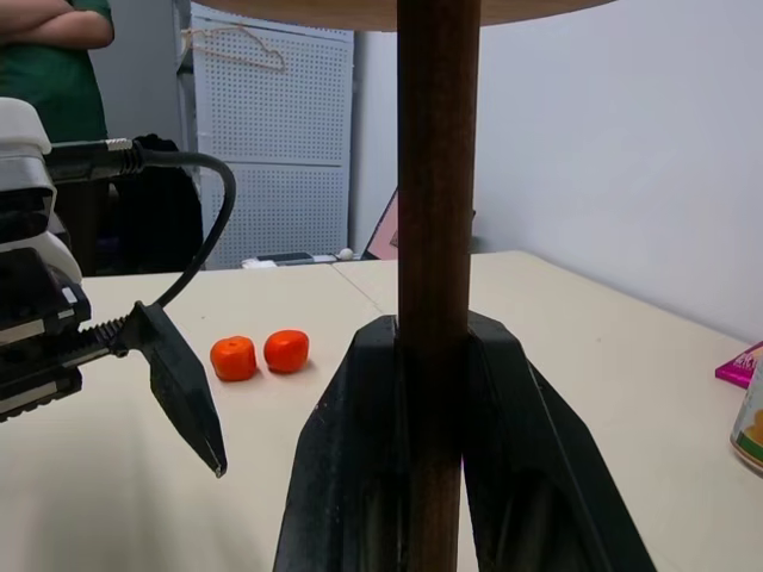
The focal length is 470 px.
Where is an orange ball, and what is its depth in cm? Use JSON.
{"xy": [287, 348], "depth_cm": 40.9}
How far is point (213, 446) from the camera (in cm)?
14.6
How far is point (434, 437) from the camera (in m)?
0.082
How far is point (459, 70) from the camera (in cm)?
7.0
